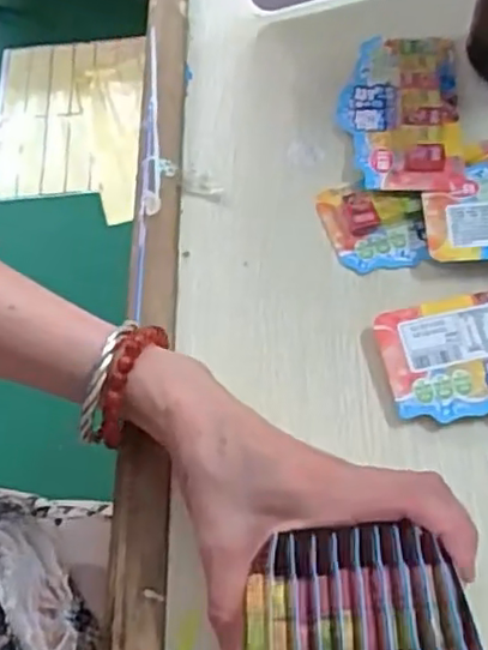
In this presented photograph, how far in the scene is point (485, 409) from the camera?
39.3 centimetres

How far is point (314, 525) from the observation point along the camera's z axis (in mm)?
327

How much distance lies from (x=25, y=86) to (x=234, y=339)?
3.832 ft

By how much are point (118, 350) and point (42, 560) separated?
12.9 cm

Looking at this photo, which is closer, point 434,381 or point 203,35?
point 434,381

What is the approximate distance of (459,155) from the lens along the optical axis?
0.456 meters

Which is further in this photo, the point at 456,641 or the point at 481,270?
the point at 481,270

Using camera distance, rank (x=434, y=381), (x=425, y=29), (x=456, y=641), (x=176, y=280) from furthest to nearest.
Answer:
(x=425, y=29), (x=176, y=280), (x=434, y=381), (x=456, y=641)

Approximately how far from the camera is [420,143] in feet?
1.504

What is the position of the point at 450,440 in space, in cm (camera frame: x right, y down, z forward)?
(10.9, 6.1, 39.2)

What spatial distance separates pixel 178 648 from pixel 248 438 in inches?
4.18

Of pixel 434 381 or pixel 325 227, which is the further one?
pixel 325 227

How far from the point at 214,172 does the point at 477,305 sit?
187 millimetres

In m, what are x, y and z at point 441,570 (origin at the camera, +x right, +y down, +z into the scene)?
(0.082, 0.101, 0.307)

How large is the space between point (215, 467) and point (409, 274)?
175mm

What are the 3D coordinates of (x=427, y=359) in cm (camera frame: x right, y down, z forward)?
(10.1, 1.9, 40.6)

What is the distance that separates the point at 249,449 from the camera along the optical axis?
34.3 centimetres

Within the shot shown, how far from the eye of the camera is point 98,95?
135.5 centimetres

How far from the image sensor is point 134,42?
1.354 meters

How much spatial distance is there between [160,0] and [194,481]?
37.0 centimetres

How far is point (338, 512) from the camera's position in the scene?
12.78 inches

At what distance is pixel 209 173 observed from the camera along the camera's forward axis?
0.481 metres

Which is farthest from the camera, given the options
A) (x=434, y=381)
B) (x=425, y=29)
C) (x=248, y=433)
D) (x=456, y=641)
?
(x=425, y=29)
